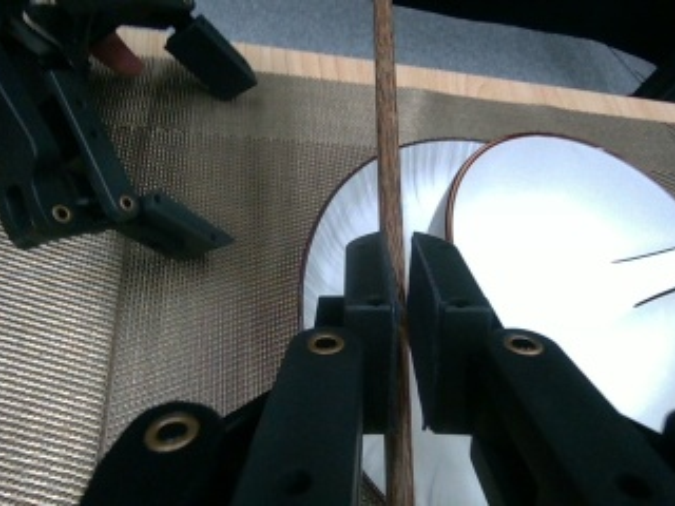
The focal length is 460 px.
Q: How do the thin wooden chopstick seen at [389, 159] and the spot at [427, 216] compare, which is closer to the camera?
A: The thin wooden chopstick seen at [389, 159]
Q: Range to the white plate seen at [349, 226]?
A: 19.4 cm
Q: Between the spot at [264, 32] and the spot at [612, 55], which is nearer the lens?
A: The spot at [264, 32]
